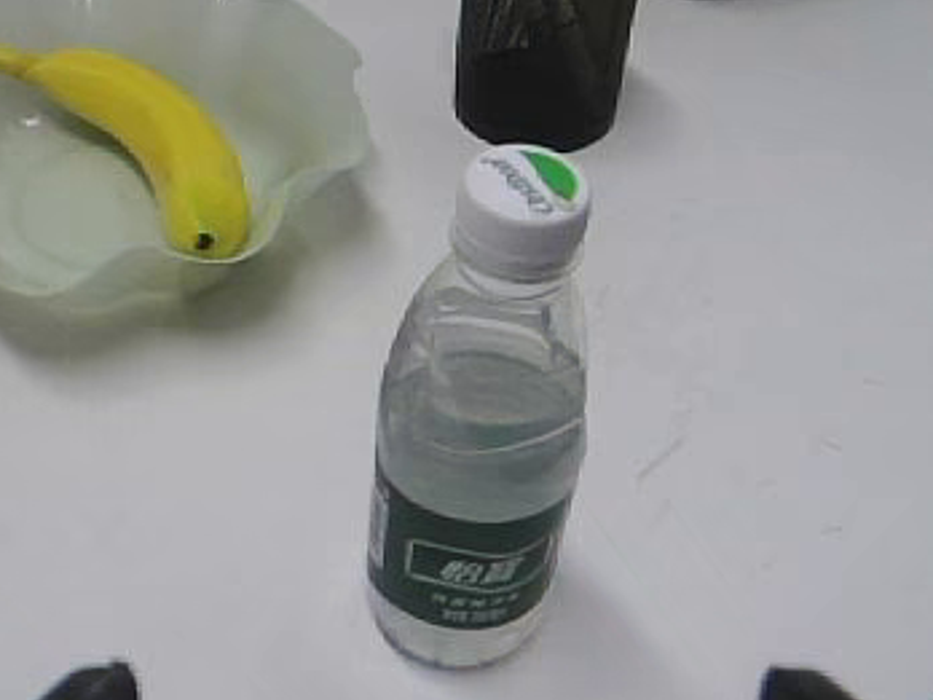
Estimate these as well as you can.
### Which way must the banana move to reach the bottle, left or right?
Right

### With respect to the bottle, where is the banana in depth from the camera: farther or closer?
Farther

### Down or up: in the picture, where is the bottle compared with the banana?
Down

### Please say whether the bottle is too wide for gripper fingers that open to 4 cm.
Yes

